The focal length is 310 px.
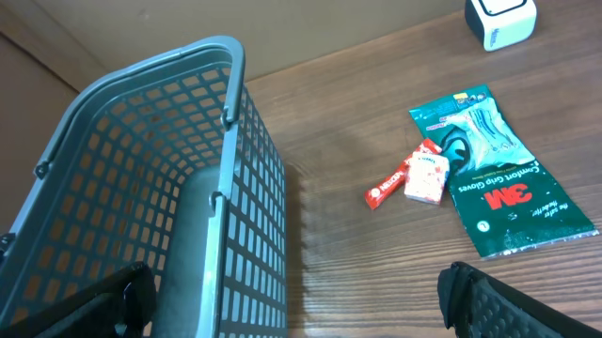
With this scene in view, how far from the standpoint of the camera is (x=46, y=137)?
1.874 ft

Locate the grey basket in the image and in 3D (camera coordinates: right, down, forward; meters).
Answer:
[226, 56], at (-0.104, -0.156, 0.417)

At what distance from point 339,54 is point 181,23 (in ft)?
1.20

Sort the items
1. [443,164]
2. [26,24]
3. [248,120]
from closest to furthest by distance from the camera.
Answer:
[248,120] → [443,164] → [26,24]

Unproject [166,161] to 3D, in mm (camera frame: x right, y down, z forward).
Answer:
(-271, -17, 611)

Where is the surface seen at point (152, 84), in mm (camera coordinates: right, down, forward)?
(-231, -134, 470)

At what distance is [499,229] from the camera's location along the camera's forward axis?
422mm

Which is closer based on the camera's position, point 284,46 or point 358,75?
point 358,75

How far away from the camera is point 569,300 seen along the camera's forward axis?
371mm

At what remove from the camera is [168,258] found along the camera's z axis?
1.908ft

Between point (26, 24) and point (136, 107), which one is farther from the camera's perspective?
point (26, 24)

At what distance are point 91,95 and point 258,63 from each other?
39.8cm

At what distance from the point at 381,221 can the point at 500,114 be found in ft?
0.92

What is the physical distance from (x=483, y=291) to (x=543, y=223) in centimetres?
43.4

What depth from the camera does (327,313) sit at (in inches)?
18.03

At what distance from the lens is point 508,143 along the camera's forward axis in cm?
45.6

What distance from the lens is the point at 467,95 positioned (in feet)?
1.78

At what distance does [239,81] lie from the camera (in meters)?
0.36
